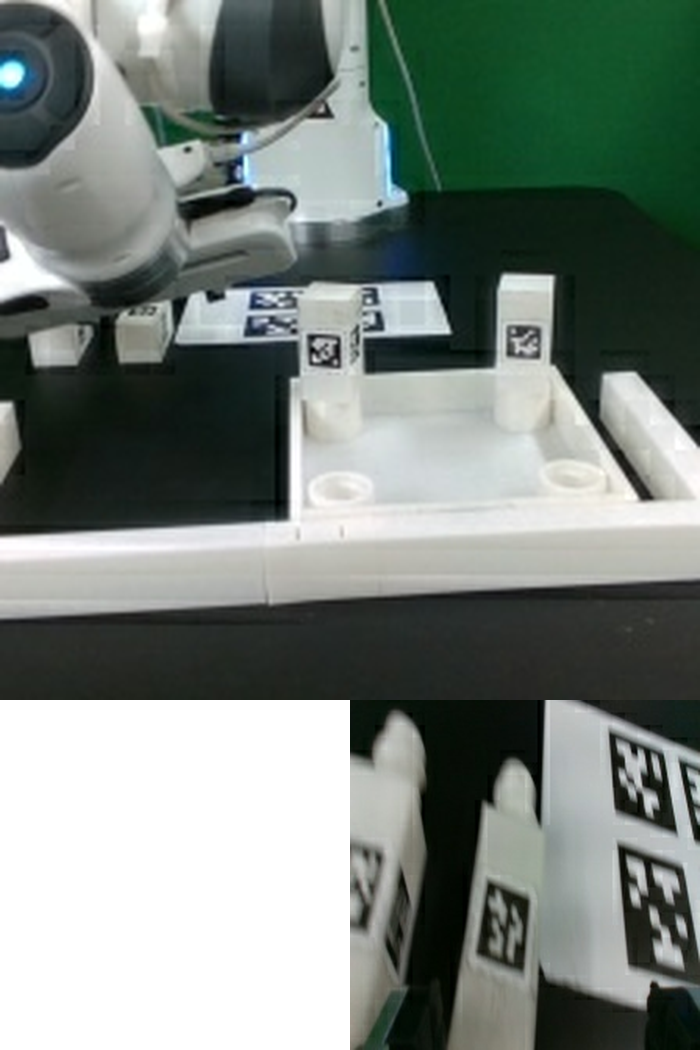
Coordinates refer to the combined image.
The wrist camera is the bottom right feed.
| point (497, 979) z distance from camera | 9.6 cm |
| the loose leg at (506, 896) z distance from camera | 10.7 cm |
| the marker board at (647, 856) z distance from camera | 17.0 cm |
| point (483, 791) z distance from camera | 16.1 cm |
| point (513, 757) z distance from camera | 17.4 cm |
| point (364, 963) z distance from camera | 9.3 cm |
